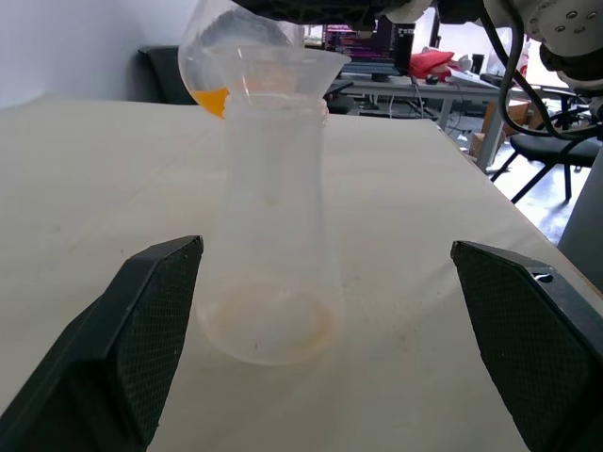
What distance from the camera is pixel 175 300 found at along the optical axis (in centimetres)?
7.9

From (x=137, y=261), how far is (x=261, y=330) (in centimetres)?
14.2

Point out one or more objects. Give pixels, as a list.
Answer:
- clear plastic cone funnel [283,70]
- bright orange liquid [213,97]

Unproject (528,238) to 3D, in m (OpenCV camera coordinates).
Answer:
(0.202, 0.010, 0.327)

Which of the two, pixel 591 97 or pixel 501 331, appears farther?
pixel 591 97

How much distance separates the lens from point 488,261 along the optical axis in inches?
3.35

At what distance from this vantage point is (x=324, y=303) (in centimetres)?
23.0

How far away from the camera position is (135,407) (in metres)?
0.06

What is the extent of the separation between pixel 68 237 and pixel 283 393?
0.22m

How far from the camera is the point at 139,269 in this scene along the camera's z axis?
0.07 meters

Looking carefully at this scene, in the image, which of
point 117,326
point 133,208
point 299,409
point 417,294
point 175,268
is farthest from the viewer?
point 133,208

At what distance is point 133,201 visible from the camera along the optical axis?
1.162 feet

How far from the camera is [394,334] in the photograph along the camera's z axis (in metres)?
0.21

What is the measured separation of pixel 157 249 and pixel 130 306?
0.085 ft

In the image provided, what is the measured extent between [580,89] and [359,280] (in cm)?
23.4

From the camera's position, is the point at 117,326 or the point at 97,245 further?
the point at 97,245

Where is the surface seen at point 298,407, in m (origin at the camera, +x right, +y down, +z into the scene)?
(-0.001, 0.081, 0.167)

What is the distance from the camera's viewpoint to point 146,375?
66mm
